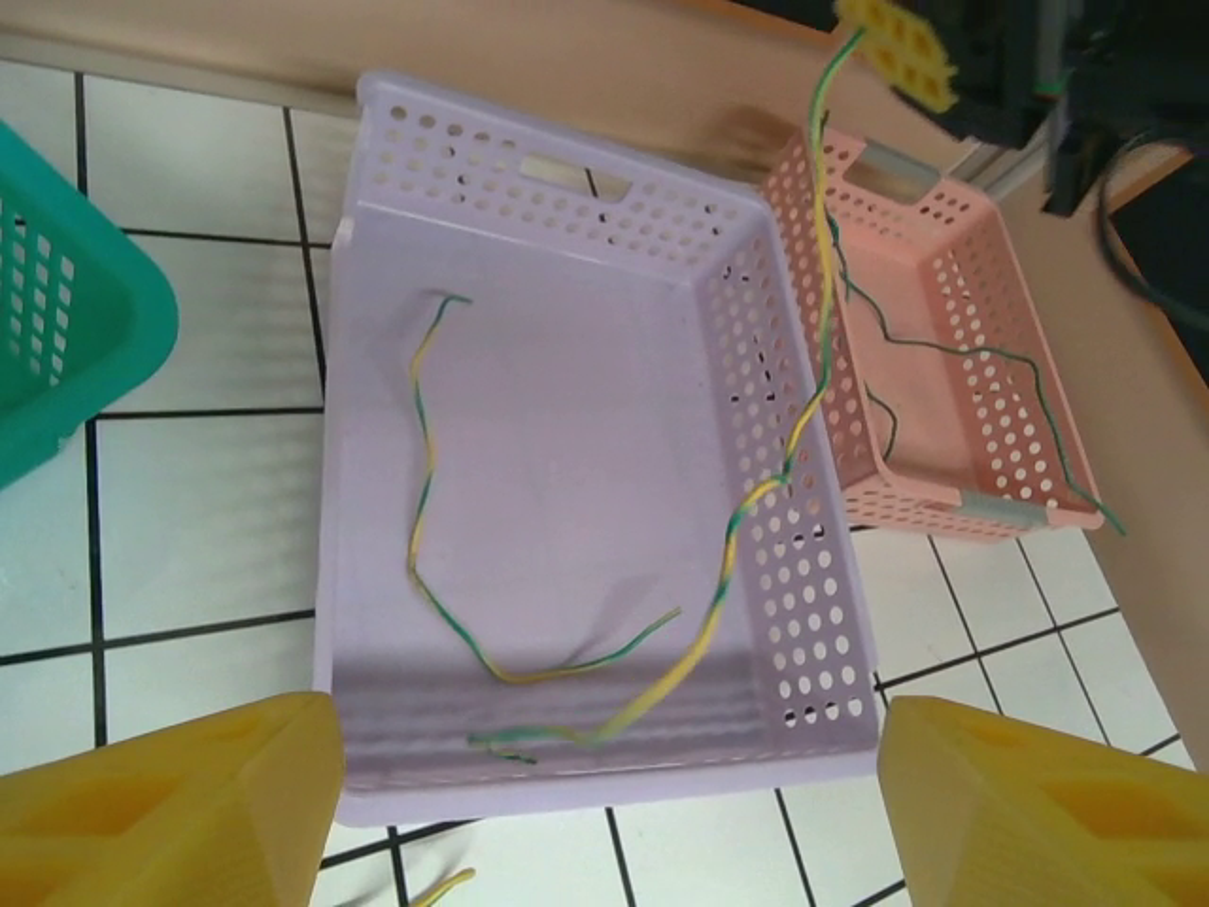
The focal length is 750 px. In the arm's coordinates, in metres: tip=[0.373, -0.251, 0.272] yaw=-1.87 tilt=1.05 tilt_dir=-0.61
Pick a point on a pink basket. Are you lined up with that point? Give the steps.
Pink basket: pixel (985, 511)
Going straight down, the gripper lands at: (303, 824)
Offset right in the image ≈ 0.342 m
Offset up in the image ≈ 0.174 m
Image right, in the arm's axes = (cos(yaw), sin(yaw)) = (cos(-1.87), sin(-1.87)) = (-0.295, -0.956)
Image up, in the arm's axes = (-sin(yaw), cos(yaw)) = (0.956, -0.295)
Move = offset right × image right + offset up × image up = 0.342 × (-0.295, -0.956) + 0.174 × (0.956, -0.295) = (0.065, -0.378) m
New position = tip + move = (0.373, -0.251) + (0.065, -0.378) = (0.438, -0.629) m
Length of the move = √(0.065² + (-0.378)²) = 0.384 m
Lined up (within 0.02 m)? 0.384 ≥ 0.02, so no
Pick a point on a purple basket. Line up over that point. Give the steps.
Purple basket: pixel (567, 188)
Going straight down, the gripper lands at: (303, 824)
Offset right in the image ≈ 0.076 m
Offset up in the image ≈ 0.336 m
Image right, in the arm's axes = (cos(yaw), sin(yaw)) = (cos(-1.87), sin(-1.87)) = (-0.295, -0.956)
Image up, in the arm's axes = (-sin(yaw), cos(yaw)) = (0.956, -0.295)
Move = offset right × image right + offset up × image up = 0.076 × (-0.295, -0.956) + 0.336 × (0.956, -0.295) = (0.299, -0.172) m
New position = tip + move = (0.373, -0.251) + (0.299, -0.172) = (0.672, -0.423) m
Length of the move = √(0.299² + (-0.172)²) = 0.345 m
Lined up to begin with (within 0.02 m)? 0.345 ≥ 0.02, so no
